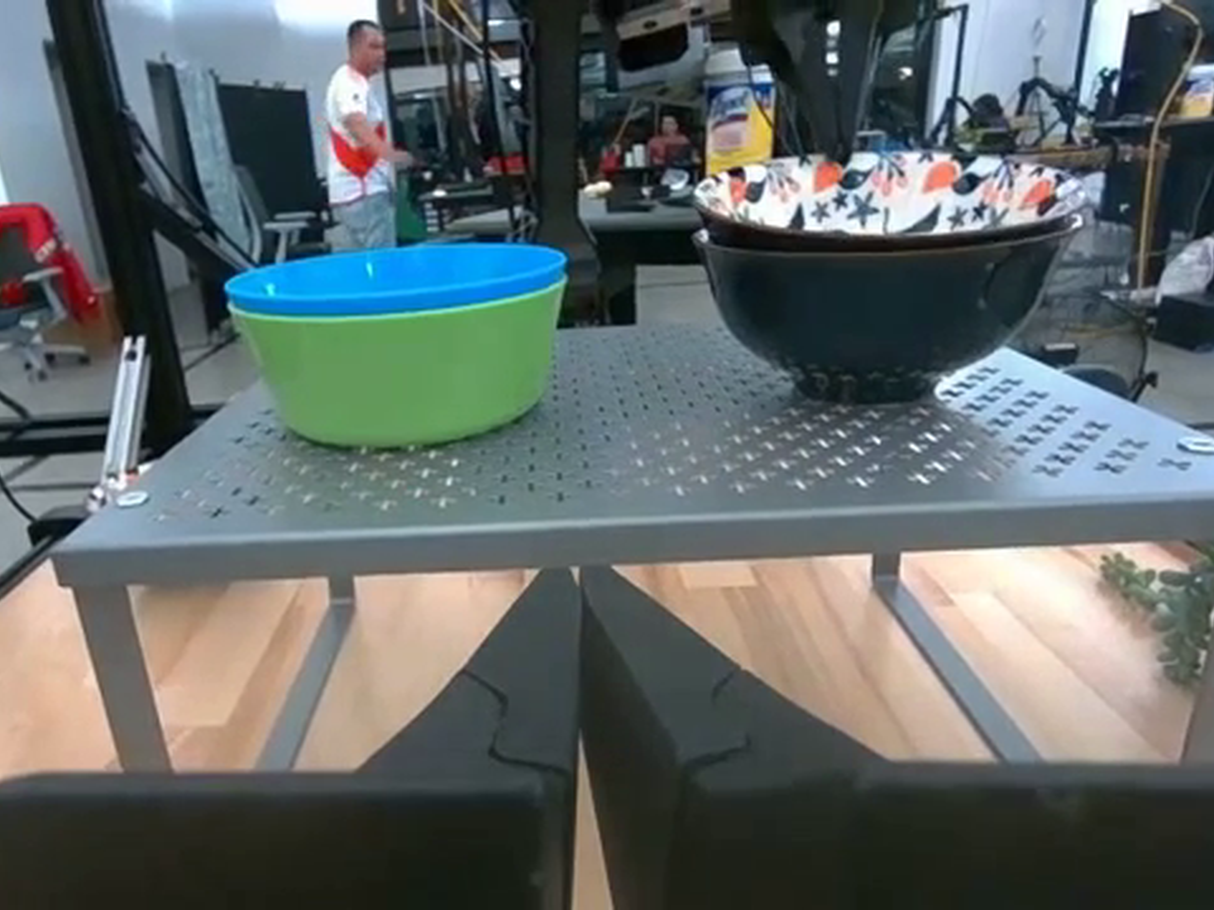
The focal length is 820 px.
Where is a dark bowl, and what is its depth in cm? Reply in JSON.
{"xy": [866, 319], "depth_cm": 23.4}
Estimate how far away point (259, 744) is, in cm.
37.0
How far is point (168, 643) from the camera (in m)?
0.454
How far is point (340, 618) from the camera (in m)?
0.466
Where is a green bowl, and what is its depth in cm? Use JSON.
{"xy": [426, 377], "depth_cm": 24.8}
